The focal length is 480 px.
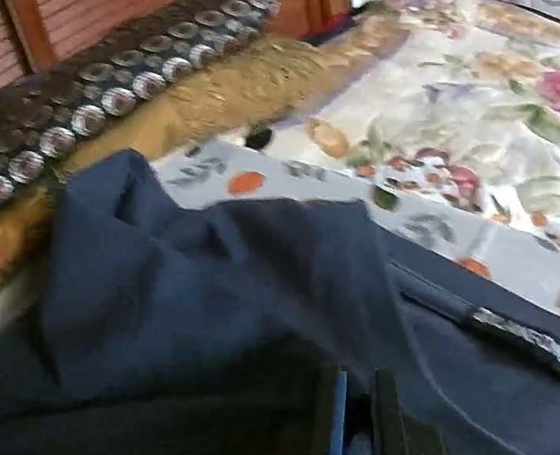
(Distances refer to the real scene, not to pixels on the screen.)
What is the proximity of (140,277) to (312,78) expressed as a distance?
0.634ft

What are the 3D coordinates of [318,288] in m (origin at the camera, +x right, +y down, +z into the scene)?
(0.015, 0.024, 0.186)

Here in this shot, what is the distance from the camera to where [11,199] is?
0.210 m

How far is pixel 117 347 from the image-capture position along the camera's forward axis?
6.69 inches

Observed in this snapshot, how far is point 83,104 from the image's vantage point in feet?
0.746

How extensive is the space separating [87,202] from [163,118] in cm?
7.4

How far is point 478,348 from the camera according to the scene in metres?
0.156

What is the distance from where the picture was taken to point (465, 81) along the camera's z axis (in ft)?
2.690

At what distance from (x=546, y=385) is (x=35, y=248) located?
0.236 m

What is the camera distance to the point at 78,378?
0.168 meters

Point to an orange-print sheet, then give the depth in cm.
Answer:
(517, 268), 17.9 cm

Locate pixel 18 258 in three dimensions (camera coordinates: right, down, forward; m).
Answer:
(-0.133, 0.013, 0.216)

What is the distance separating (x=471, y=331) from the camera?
162 mm

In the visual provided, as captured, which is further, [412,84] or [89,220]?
[412,84]

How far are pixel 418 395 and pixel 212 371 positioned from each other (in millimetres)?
74

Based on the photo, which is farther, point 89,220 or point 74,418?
point 89,220

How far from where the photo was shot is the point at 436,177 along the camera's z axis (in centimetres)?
62.3

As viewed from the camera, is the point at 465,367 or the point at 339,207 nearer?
the point at 465,367
